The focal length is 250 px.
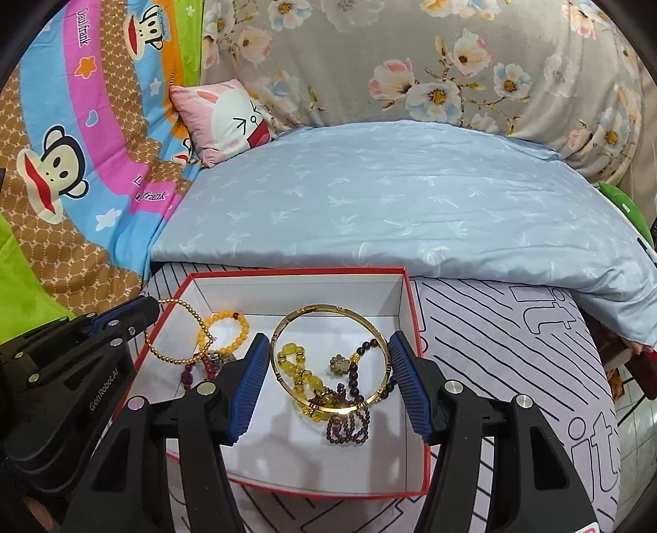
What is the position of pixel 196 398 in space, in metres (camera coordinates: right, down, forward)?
(-0.043, 0.040, 0.067)

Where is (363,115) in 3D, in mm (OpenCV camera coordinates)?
(131, -631, 847)

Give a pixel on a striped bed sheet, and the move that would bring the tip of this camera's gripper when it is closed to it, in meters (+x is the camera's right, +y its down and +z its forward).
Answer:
(513,369), offset (0.175, 0.053, 0.055)

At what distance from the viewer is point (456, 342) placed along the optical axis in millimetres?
222

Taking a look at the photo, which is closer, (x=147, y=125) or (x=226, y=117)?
(x=147, y=125)

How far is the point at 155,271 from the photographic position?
0.392 metres

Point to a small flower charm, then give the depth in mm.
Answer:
(340, 364), 216 mm

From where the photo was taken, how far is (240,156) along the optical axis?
2.457 ft

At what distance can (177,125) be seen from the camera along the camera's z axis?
63.2 cm

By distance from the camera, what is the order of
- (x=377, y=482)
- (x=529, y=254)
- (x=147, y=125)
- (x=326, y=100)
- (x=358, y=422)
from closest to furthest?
(x=377, y=482) → (x=358, y=422) → (x=529, y=254) → (x=147, y=125) → (x=326, y=100)

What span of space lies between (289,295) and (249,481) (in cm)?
18.2

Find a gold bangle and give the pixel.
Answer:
[283, 328]

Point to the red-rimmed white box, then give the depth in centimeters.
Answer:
(415,324), 17.6 centimeters

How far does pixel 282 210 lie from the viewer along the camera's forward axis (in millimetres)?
396

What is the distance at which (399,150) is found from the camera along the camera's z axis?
623 mm

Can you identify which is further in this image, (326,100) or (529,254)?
(326,100)

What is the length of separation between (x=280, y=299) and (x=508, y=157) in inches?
32.68

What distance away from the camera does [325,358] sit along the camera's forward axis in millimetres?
230

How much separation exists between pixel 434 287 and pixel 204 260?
318 mm

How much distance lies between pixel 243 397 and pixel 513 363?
0.240 meters

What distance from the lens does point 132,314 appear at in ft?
0.387
